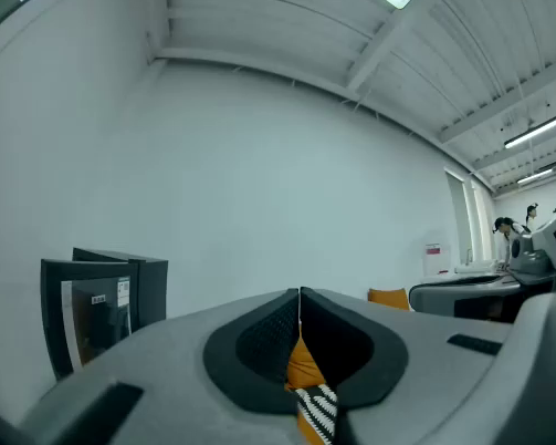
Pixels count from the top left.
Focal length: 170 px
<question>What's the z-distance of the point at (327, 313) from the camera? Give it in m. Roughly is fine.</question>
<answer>0.08</answer>
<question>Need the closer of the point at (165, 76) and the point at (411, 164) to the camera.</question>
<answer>point at (165, 76)</answer>
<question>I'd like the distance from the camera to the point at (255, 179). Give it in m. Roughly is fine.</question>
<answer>1.13</answer>
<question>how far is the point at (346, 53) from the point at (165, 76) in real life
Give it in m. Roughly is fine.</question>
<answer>1.74</answer>
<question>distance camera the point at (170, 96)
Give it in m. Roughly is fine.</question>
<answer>1.05</answer>
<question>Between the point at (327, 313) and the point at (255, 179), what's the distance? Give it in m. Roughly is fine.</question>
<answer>1.12</answer>
